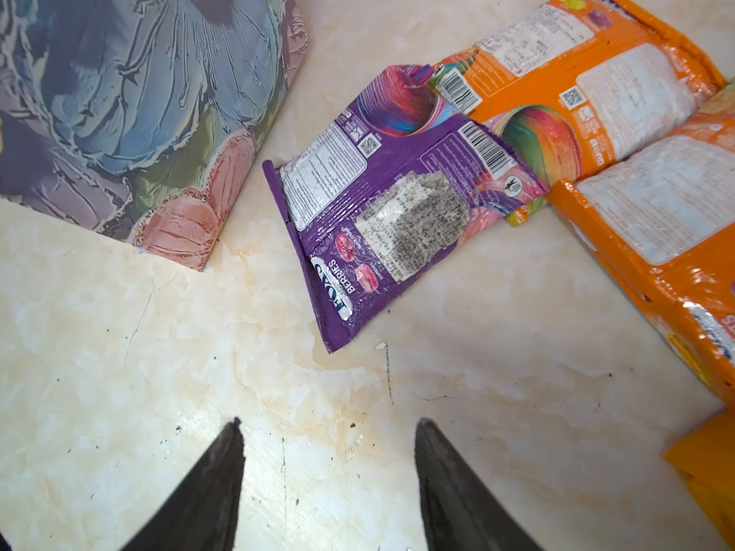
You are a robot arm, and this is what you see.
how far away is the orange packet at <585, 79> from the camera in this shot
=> 19.7 centimeters
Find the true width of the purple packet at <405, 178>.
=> 13.2 centimeters
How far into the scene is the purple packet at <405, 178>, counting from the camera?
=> 18.6 centimeters
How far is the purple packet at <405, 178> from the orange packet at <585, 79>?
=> 13.5 centimeters
